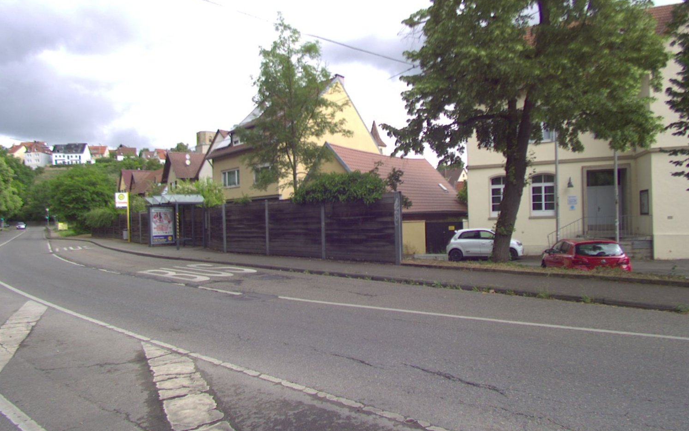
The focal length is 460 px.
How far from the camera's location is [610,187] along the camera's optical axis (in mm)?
23940

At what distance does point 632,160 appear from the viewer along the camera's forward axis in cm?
2288

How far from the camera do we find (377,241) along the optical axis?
13.8 metres

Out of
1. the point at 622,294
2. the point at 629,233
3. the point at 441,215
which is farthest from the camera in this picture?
the point at 441,215

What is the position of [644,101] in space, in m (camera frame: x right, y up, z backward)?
(8.02, 2.98, -12.91)

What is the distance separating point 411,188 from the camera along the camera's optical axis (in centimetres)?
3274

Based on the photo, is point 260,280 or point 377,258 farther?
point 377,258

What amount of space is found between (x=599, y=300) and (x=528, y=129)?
21.9 ft

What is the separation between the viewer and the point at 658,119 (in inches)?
516

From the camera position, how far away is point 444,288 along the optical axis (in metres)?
9.87

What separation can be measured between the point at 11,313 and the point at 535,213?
2296 centimetres

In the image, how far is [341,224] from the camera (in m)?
14.8

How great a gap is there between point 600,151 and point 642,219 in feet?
11.9

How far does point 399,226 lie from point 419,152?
424cm

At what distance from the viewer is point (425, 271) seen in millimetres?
11870

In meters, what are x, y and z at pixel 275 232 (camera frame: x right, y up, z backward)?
(-2.58, -0.61, -17.10)

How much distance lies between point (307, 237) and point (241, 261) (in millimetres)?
2472

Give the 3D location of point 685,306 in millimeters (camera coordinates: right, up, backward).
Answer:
(5135, -1345, -7277)

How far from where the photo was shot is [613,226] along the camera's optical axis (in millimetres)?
23898

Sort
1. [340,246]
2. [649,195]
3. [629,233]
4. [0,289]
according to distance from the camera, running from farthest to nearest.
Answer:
[629,233] → [649,195] → [340,246] → [0,289]

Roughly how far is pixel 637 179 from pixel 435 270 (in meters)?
16.0

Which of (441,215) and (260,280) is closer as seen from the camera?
(260,280)
